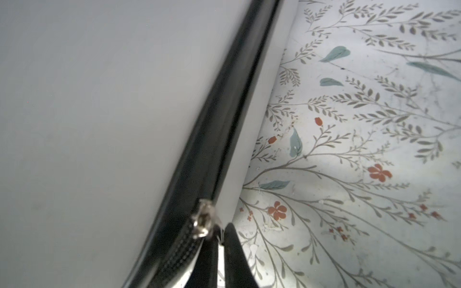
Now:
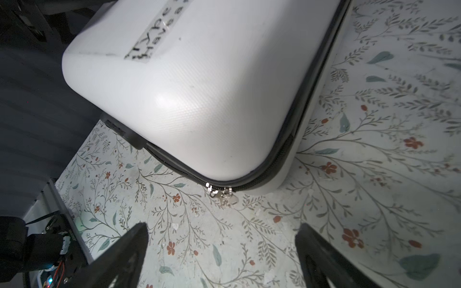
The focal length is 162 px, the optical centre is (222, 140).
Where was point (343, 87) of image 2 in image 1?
[294, 93]
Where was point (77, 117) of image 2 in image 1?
out of view
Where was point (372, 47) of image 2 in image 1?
[325, 41]
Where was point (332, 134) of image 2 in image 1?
[280, 160]
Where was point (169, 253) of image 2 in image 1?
out of view
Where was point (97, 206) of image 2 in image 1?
out of view
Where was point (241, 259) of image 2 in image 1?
out of view
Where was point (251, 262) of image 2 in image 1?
out of view
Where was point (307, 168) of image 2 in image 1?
[250, 211]
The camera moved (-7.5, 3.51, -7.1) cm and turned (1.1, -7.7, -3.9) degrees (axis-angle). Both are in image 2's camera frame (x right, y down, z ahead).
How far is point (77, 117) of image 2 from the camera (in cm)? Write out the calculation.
Same point in image 1: out of view, so can't triangulate
Depth ≈ 57.3 cm
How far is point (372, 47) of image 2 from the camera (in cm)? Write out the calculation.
Same point in image 1: (325, 41)
Lens distortion: small, but non-square pixels can throw off triangulation
Depth ≈ 25.7 cm
